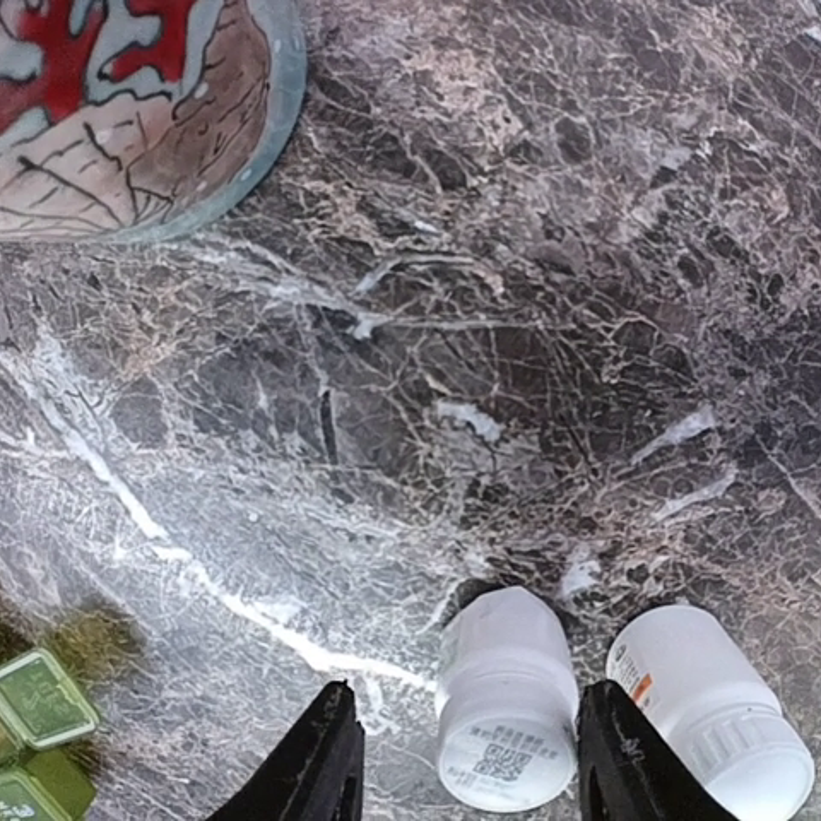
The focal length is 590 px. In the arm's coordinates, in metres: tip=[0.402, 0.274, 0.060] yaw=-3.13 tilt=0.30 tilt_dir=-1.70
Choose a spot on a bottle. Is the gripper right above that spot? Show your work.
Bottle: at (681, 667)
Where the gripper would land: (471, 708)
Offset right in the image ≈ 0.046 m
Offset up in the image ≈ -0.007 m (as if seen from straight overhead; perspective puts the point's pixel above the landing spot)
Image right, in the arm's axes = (cos(yaw), sin(yaw)) = (cos(-3.13), sin(-3.13)) = (-1.000, -0.012)
Image up, in the arm's axes = (-sin(yaw), cos(yaw)) = (0.012, -1.000)
Move = offset right × image right + offset up × image up = 0.046 × (-1.000, -0.012) + (-0.007) × (0.012, -1.000) = (-0.046, 0.006) m
Target = tip + move = (0.402, 0.274) + (-0.046, 0.006) = (0.356, 0.280) m
Distance to move = √((-0.046)² + 0.006²) = 0.046 m
Lined up (within 0.02 m)? 0.046 ≥ 0.02, so no
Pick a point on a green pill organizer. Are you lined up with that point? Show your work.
Green pill organizer: at (43, 705)
Where the gripper would land: (471, 708)
Offset right in the image ≈ -0.121 m
Offset up in the image ≈ -0.034 m
Image right, in the arm's axes = (cos(yaw), sin(yaw)) = (cos(-3.13), sin(-3.13)) = (-1.000, -0.012)
Image up, in the arm's axes = (-sin(yaw), cos(yaw)) = (0.012, -1.000)
Move = offset right × image right + offset up × image up = -0.121 × (-1.000, -0.012) + (-0.034) × (0.012, -1.000) = (0.121, 0.035) m
Target = tip + move = (0.402, 0.274) + (0.121, 0.035) = (0.523, 0.309) m
Distance to move = √(0.121² + 0.035²) = 0.126 m
Lined up (within 0.02 m)? 0.126 ≥ 0.02, so no
